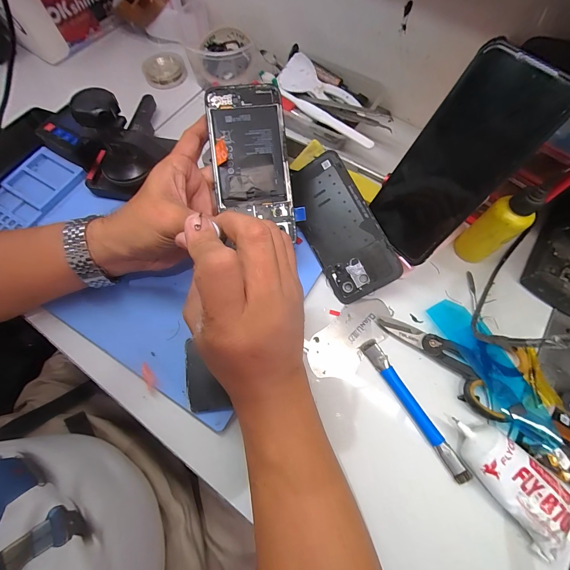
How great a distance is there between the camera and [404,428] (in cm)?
27.6

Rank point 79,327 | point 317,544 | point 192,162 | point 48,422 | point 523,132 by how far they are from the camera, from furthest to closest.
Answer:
point 48,422 > point 79,327 > point 192,162 > point 523,132 > point 317,544

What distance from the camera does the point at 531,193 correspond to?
25.6 cm

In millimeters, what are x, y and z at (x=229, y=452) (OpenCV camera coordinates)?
(-50, 151, 271)

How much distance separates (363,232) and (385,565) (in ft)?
0.947

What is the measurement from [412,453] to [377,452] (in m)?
0.031

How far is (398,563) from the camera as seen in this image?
0.798 ft

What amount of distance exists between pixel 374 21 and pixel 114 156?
13.43 inches

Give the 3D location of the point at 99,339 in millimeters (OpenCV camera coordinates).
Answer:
(-188, 55, 305)

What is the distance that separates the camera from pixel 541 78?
0.659 ft

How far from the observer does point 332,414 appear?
291 mm

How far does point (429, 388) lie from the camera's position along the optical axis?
0.959ft

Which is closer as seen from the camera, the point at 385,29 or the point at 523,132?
the point at 523,132

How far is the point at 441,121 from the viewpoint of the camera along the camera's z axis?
245 mm

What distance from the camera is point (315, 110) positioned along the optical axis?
37.0 cm

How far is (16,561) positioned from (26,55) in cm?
64.4

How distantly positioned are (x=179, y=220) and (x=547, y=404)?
0.362 metres

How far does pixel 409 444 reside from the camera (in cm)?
27.2

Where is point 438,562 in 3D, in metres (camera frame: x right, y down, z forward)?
(0.123, 0.222, 0.241)

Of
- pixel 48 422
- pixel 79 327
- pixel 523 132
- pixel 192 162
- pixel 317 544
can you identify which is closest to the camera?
pixel 317 544

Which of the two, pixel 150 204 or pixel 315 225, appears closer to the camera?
pixel 150 204

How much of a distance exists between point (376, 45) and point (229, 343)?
1.352 feet

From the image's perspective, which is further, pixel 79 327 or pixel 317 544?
pixel 79 327
